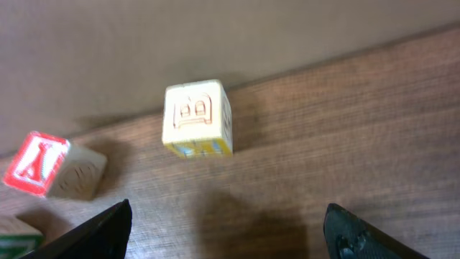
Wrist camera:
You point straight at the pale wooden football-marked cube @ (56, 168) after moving 8.9 centimeters left and 0.3 centimeters up.
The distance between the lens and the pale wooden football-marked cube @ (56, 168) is 12.0 centimeters.
